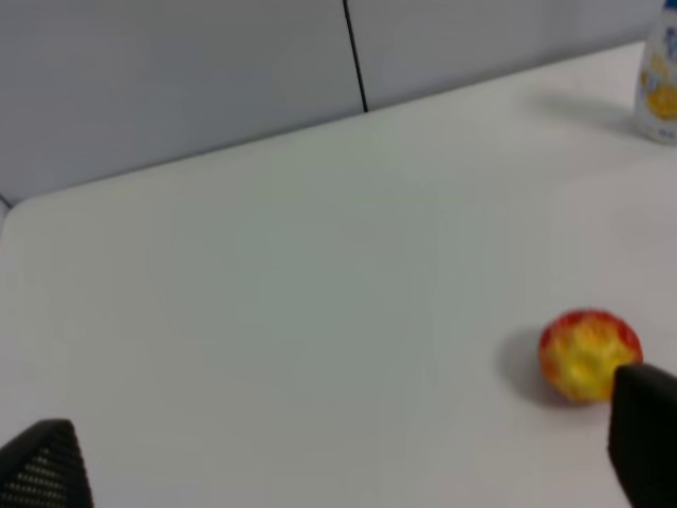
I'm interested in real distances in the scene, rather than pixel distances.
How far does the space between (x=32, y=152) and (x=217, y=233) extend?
0.742ft

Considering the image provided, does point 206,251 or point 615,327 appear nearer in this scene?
point 615,327

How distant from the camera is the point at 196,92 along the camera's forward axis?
0.675m

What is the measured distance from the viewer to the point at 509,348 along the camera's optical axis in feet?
1.705

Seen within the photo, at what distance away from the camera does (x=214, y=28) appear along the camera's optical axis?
62.6 cm

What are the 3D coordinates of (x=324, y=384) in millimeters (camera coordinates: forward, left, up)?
(527, 11, -110)

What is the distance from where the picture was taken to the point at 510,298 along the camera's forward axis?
0.547m

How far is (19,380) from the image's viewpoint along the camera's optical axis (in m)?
0.580

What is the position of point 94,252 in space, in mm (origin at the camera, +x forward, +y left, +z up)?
(658, 247, -3)

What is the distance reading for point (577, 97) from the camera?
672mm

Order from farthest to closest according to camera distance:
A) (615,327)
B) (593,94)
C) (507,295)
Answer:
(593,94), (507,295), (615,327)

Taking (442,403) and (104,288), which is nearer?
(442,403)

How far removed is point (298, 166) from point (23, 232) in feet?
0.991

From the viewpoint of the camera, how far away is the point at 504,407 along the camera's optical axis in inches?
19.34

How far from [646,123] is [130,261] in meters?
0.515

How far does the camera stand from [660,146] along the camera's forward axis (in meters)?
0.617

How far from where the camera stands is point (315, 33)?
0.651m

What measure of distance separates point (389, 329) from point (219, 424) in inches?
6.30

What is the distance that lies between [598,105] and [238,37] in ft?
1.212

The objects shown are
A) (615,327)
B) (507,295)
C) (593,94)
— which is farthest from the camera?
(593,94)

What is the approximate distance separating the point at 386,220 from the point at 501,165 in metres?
0.128

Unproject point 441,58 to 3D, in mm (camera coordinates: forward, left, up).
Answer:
(701, -113, 207)

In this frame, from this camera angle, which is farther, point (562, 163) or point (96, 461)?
point (562, 163)
